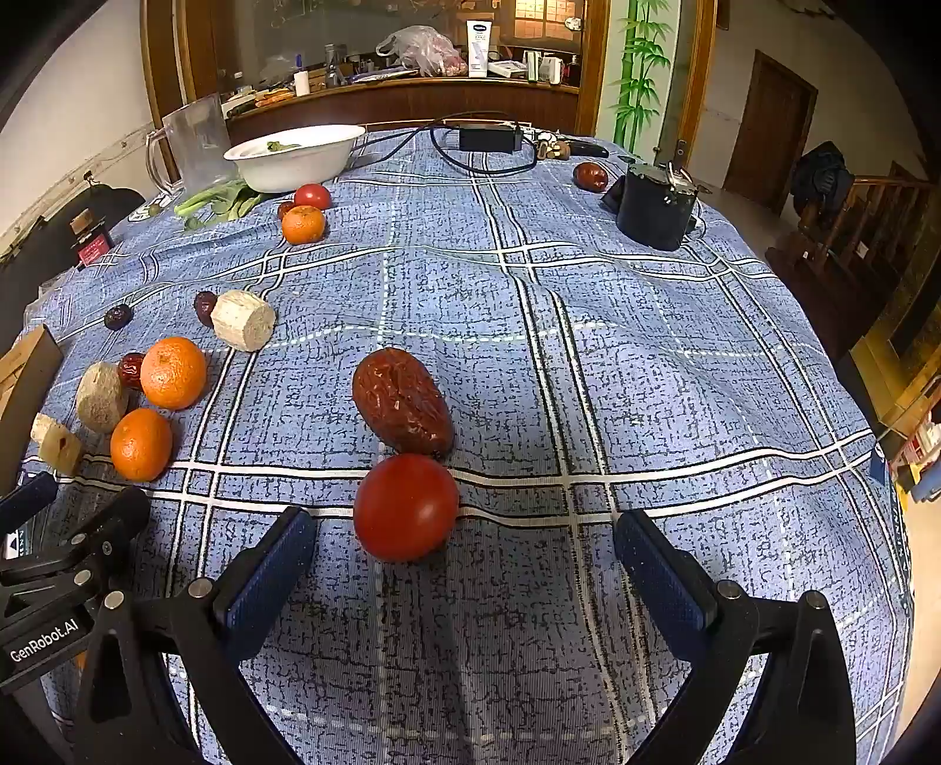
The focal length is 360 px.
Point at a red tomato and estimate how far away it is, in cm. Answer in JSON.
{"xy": [406, 500], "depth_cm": 9.2}
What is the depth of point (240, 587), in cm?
6.2
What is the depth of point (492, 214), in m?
0.236
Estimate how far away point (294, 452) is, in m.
0.127
